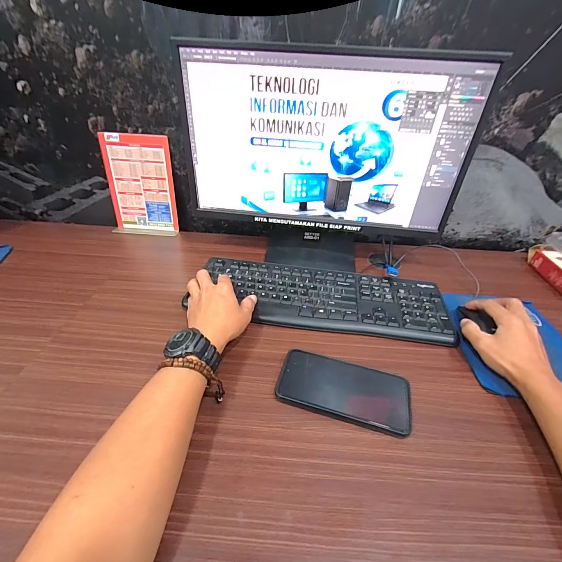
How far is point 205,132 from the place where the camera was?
0.527 meters

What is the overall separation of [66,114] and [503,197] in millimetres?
965

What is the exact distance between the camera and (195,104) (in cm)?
50.4

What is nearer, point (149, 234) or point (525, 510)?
point (525, 510)

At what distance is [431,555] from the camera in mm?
255

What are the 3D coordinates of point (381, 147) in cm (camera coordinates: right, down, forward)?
(17.2, -23.0, 50.2)

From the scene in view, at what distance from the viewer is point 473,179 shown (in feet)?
2.109

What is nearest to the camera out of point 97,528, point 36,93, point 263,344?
point 97,528

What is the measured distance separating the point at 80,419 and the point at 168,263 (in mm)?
334

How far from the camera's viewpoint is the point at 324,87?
1.528 feet

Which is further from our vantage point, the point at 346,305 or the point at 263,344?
the point at 346,305

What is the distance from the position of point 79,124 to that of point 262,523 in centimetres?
77.6

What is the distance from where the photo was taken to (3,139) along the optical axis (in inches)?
25.80

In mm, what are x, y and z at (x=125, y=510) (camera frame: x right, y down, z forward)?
(-115, 170, 217)

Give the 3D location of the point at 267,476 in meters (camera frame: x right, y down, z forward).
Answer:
(-0.013, 0.198, 0.296)

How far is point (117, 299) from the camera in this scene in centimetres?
50.7

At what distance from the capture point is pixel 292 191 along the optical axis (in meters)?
0.564

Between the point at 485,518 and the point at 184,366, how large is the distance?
0.327 metres

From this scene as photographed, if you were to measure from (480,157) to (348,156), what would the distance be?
1.036ft

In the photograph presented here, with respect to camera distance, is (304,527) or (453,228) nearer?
(304,527)

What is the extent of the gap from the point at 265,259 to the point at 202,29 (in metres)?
0.427

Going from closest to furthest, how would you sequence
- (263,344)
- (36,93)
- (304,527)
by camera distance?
(304,527) < (263,344) < (36,93)

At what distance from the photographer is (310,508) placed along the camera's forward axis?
0.907 feet
